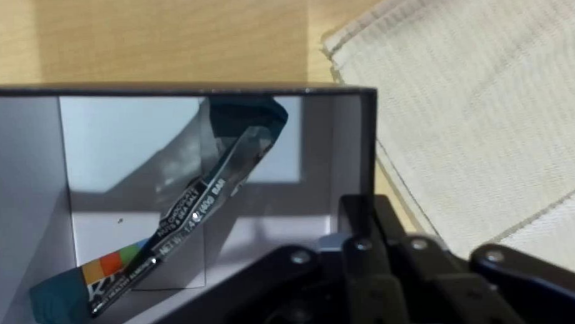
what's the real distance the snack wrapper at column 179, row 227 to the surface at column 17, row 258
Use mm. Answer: It's about 73 millimetres.
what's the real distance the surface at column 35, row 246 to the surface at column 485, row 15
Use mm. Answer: It's about 296 millimetres.
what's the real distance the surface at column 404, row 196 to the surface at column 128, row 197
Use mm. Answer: It's about 186 millimetres.
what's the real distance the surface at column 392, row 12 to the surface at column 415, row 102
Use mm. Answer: It's about 61 millimetres.
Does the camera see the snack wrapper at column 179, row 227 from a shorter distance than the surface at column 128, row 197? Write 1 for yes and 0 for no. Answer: 1
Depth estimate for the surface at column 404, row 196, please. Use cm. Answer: Roughly 32.5 centimetres from the viewpoint.
